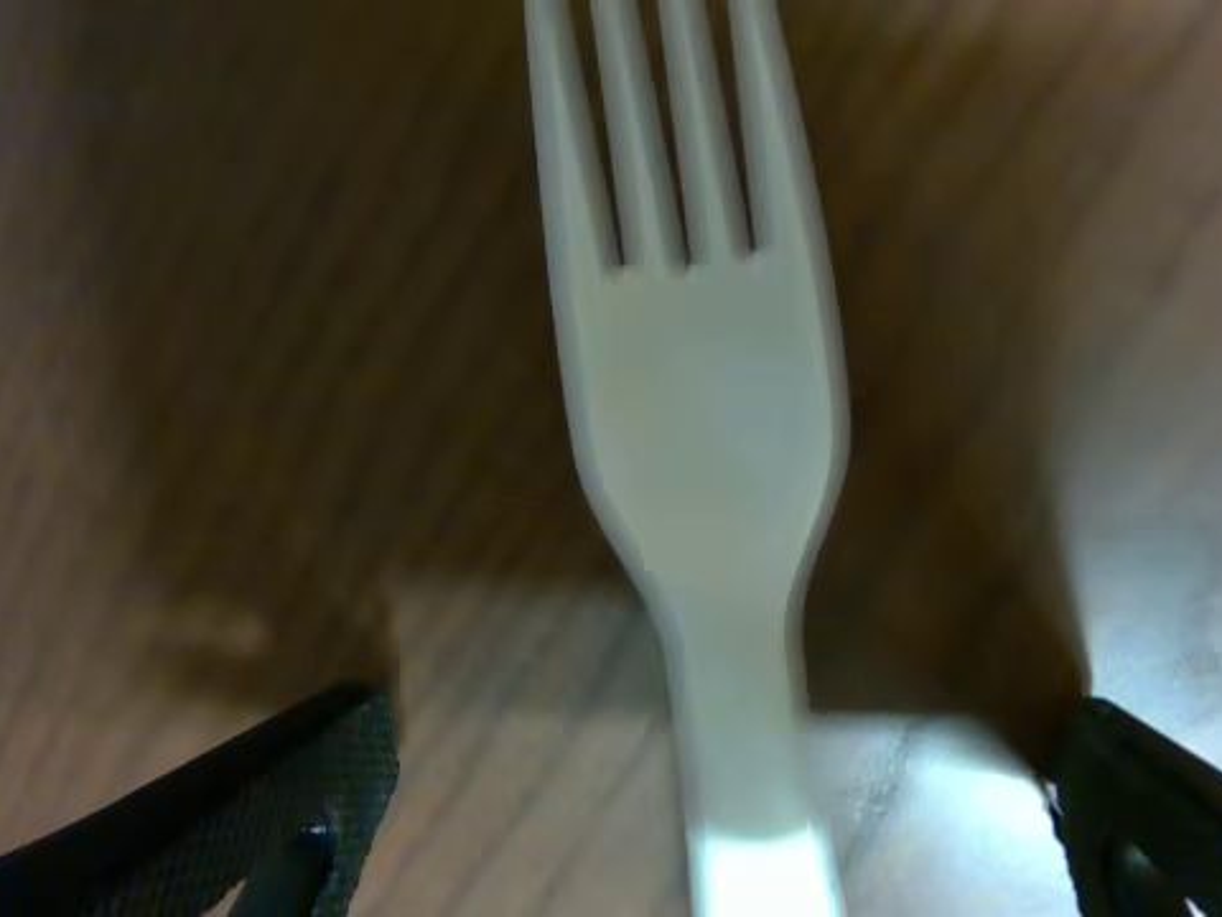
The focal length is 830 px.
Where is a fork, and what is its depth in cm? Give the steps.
Location: (693, 322)
Endpoints: (579, 471), (847, 437)
Size in pixels = sqrt((847 - 579)**2 + (471 - 437)**2) = 270 px
Physical size ~ 2.8 cm
Distance = focal length * physical size / size in pixels = 830 * 2.8 / 270 = 8.6 cm
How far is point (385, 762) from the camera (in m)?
0.10
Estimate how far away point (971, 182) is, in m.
0.08
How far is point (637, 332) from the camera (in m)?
0.08
